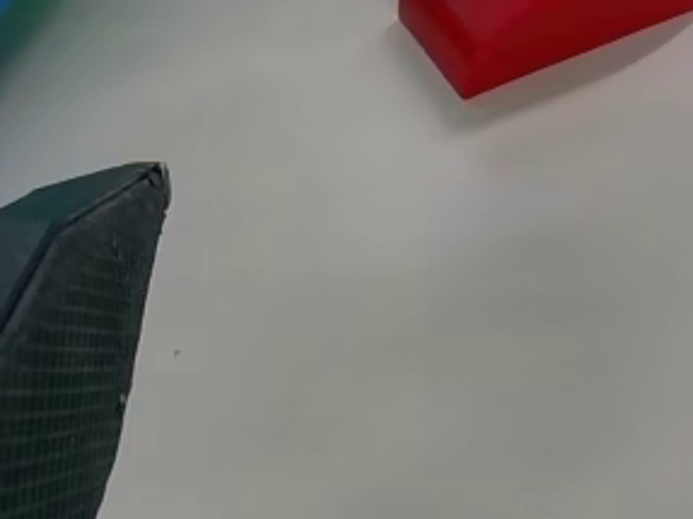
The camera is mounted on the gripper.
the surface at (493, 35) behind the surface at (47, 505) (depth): 119 mm
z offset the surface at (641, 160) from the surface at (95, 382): 111 mm
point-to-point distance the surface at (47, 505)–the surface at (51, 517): 1 mm
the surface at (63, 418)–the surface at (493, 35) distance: 141 mm
